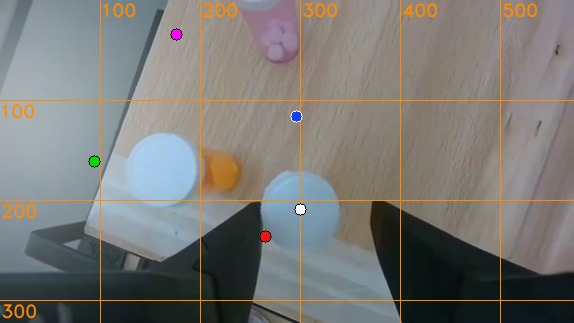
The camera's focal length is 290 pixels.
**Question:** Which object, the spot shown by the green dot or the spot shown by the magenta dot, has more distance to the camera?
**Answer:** spot shown by the green dot

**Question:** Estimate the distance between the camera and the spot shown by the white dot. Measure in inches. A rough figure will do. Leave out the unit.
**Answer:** 4

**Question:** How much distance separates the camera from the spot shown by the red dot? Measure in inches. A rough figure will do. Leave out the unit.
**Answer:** 6

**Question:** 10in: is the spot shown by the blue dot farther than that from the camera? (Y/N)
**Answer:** N

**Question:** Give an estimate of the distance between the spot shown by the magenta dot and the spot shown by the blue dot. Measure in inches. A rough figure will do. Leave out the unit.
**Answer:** 3

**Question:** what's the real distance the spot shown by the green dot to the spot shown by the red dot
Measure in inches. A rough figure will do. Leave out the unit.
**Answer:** 48

